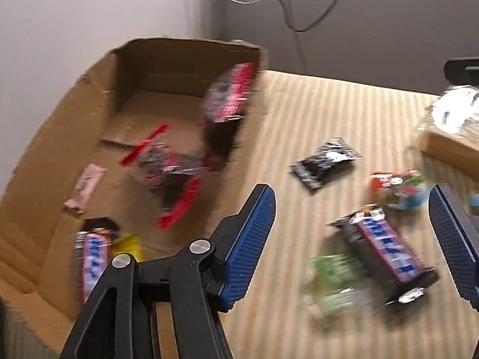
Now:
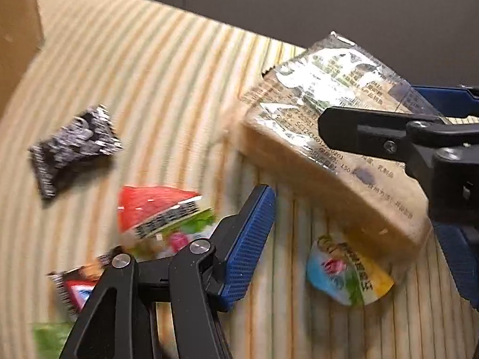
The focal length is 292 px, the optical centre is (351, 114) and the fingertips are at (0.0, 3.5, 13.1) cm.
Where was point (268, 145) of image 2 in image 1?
[440, 141]
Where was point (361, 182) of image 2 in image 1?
out of view
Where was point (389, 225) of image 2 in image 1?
out of view
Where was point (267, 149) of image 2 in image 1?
[440, 143]
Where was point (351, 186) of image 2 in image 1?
out of view
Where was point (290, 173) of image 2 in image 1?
[451, 156]
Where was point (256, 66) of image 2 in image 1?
[414, 108]
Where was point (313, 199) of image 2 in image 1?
[465, 169]
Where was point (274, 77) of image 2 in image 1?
[434, 109]
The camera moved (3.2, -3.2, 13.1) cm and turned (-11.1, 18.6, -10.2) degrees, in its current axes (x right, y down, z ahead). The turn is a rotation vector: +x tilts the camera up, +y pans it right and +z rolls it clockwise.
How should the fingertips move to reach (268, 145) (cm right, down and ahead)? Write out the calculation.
In image 1: (440, 141)
Lens distortion: too large to triangulate
Depth ≈ 12.3 cm
Right of the camera = (x - centre x) × depth / focal length = (268 - 351) × 12.3 / 292 = -3.5 cm
Down from the camera = (y - centre y) × depth / focal length = (145 - 114) × 12.3 / 292 = 1.3 cm
Offset = (right, down, depth) - fingertips = (-3.5, 1.3, 12.3) - (0.0, 3.5, 13.1) = (-3.5, -2.2, -0.8) cm
Between the fingers? no
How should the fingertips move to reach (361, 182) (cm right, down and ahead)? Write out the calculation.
In image 1: out of view, so can't triangulate
Depth ≈ 12.9 cm
Right of the camera = (x - centre x) × depth / focal length = (361 - 351) × 12.9 / 292 = 0.4 cm
Down from the camera = (y - centre y) × depth / focal length = (182 - 114) × 12.9 / 292 = 3.0 cm
Offset = (right, down, depth) - fingertips = (0.4, 3.0, 12.9) - (0.0, 3.5, 13.1) = (0.4, -0.5, -0.2) cm
Between the fingers? yes
